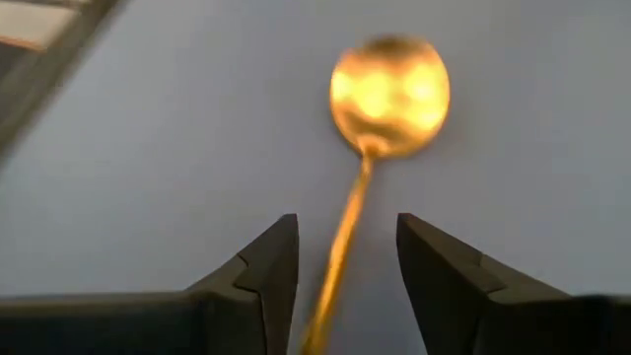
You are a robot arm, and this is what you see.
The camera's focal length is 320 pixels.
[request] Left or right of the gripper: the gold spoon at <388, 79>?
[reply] Right, judging by the image.
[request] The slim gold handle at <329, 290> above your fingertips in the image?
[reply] No.
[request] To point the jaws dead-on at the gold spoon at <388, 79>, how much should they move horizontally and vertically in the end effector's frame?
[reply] Move 0.019 metres right and 0.047 metres up.
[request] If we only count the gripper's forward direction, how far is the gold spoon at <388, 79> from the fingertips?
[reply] The gold spoon at <388, 79>: 0.036 metres.
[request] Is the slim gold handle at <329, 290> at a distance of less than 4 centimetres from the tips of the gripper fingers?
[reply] Yes
